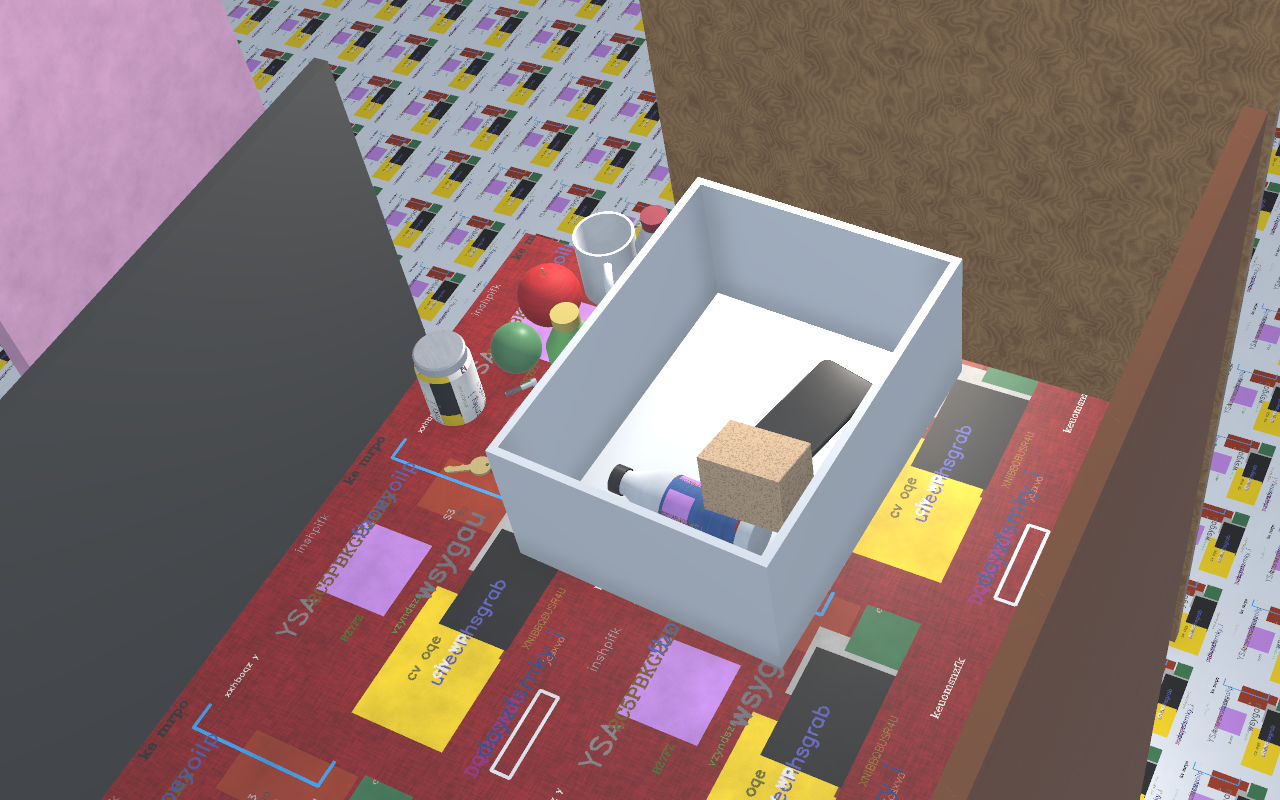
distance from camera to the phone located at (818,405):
1.76 metres
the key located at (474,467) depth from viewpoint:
1.78 metres
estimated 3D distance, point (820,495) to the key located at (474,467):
0.43 metres
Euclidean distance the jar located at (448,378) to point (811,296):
0.40 metres
